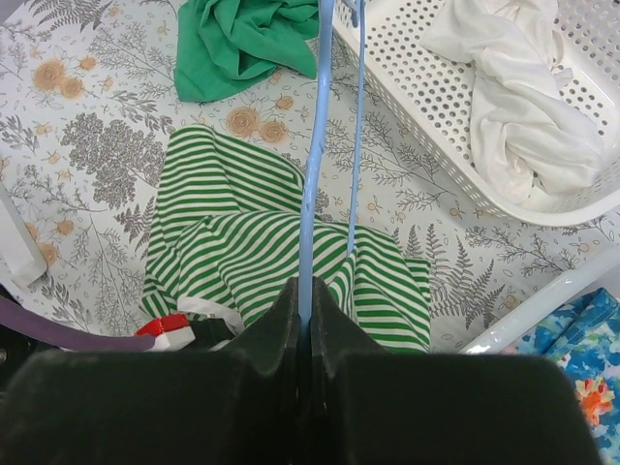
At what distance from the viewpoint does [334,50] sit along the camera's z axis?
462 mm

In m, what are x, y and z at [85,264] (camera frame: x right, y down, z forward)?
(-0.265, 0.033, 0.446)

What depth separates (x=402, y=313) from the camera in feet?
1.174

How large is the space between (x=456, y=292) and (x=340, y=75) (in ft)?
0.930

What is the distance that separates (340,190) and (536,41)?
251 mm

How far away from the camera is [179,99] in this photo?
0.466 m

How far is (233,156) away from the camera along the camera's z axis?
441mm

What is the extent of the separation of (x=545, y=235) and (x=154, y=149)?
0.455 metres

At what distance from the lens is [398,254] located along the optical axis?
0.394 metres

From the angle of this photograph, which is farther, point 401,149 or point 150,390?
point 401,149

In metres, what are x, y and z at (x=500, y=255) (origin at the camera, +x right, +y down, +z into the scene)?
(0.200, 0.019, 0.397)

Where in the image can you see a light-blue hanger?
[315, 145]

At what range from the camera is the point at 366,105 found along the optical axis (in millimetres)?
444

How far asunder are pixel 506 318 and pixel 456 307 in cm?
10.4

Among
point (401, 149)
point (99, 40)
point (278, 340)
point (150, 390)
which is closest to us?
point (150, 390)

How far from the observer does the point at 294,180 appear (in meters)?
0.422

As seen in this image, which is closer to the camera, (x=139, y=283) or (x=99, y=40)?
(x=139, y=283)

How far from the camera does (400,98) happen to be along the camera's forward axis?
0.349 m
